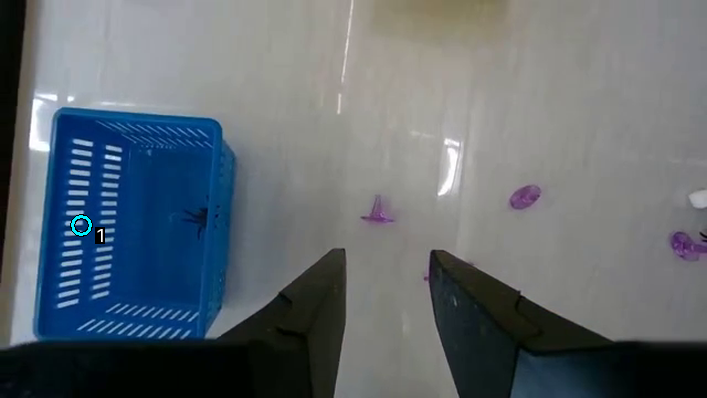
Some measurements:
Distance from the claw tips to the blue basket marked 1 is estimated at 0.250 metres.
